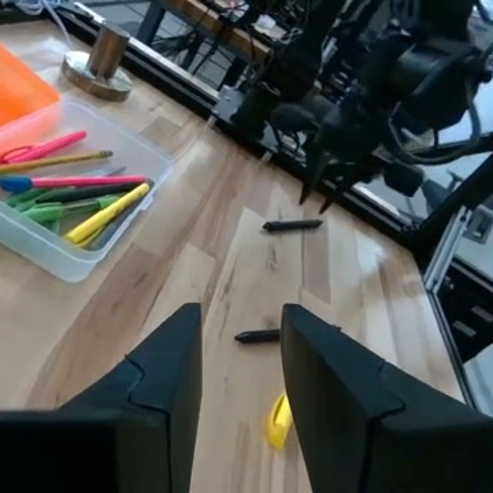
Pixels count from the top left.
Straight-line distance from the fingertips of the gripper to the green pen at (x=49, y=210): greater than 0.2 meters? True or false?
true

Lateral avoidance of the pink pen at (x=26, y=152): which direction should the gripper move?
right

